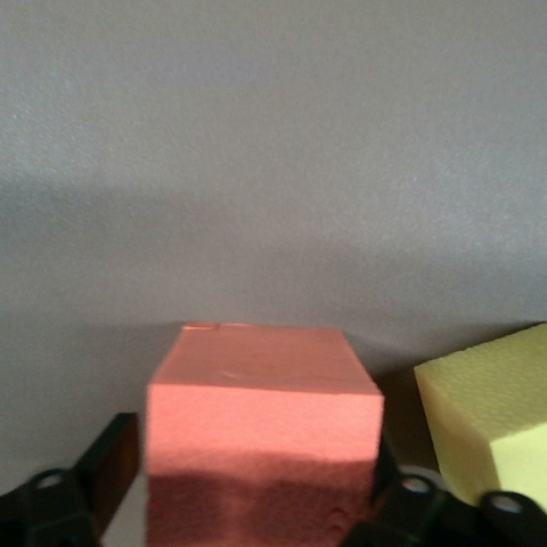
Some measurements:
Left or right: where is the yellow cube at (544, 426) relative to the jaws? right
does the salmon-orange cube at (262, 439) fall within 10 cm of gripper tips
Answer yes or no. yes
